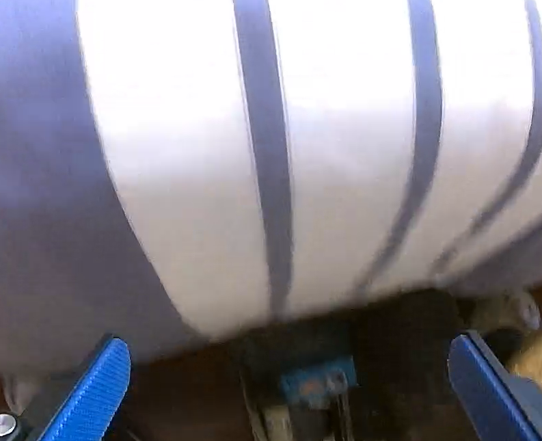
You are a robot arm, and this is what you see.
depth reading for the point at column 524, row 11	12 cm
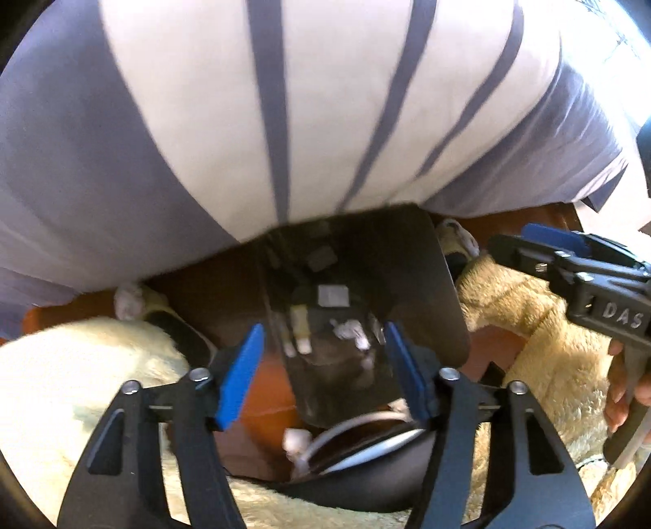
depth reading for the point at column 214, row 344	38 cm
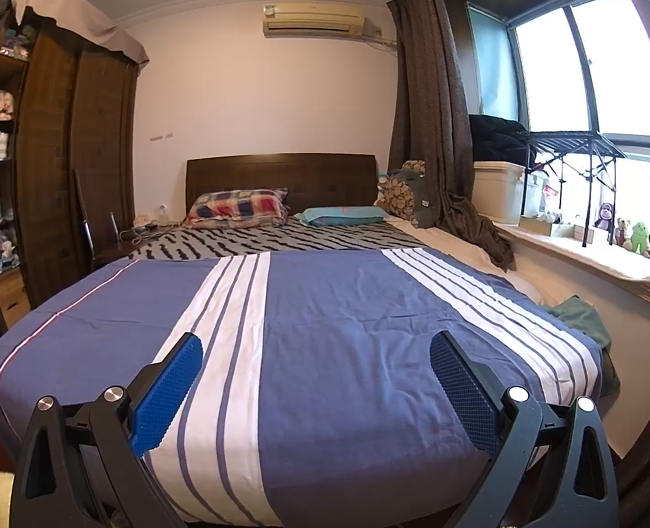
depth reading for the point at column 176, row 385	8 cm
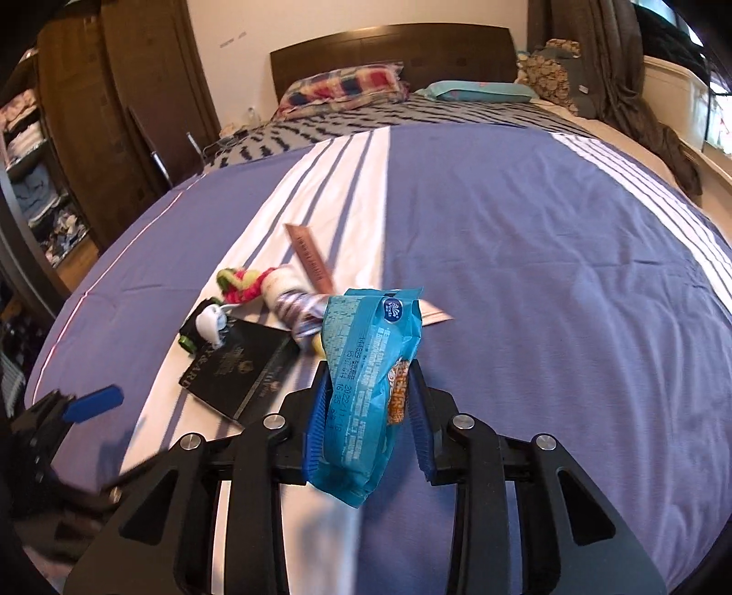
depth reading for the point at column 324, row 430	10 cm
